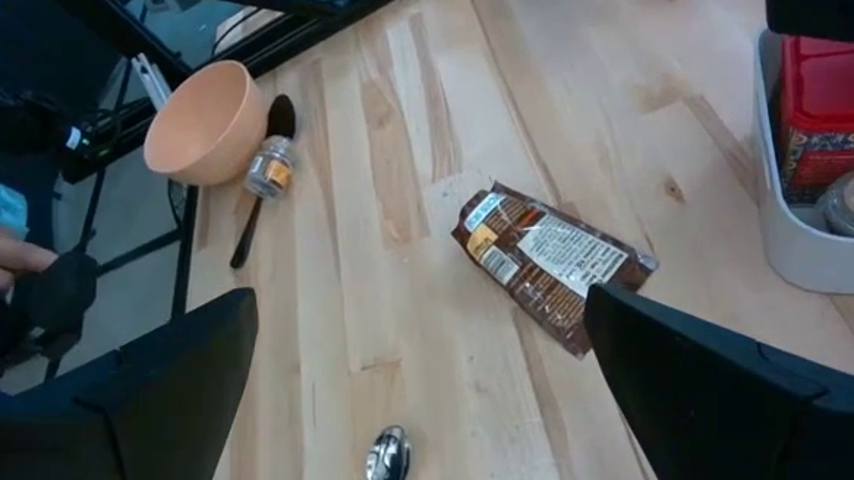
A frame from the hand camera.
Operator: If you had to move the food packet by hand to line it up with the gripper, which sideways direction in the image would you move it?
a) right
b) left
Robot: b) left
Operator: In this photo, with respect to the food packet, does the red-lidded jar appear left or right?
a) right
b) left
Robot: a) right
Operator: Going by the picture alone, is the food packet up or down from the red-lidded jar? Choose one.
a) down
b) up
Robot: a) down
Operator: Would the fingertips go beyond being level with the food packet if the gripper moved 5 inches the way it points?
a) Yes
b) No
Robot: b) No
